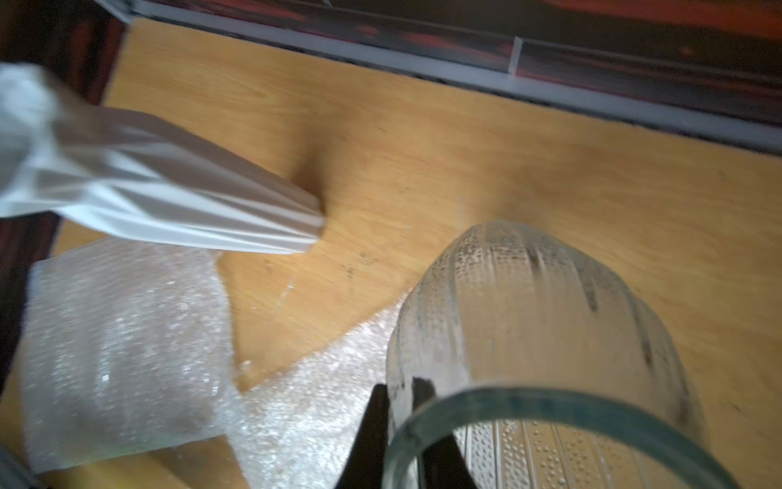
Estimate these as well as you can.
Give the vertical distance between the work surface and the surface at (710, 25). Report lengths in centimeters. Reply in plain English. Its height is 8.2 cm.
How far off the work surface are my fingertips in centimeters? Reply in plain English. The tips are 22.0 cm up.
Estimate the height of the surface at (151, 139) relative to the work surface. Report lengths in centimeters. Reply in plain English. It's 19.8 cm up.
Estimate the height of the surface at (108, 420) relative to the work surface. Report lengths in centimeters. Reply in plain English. Its height is 0.0 cm.
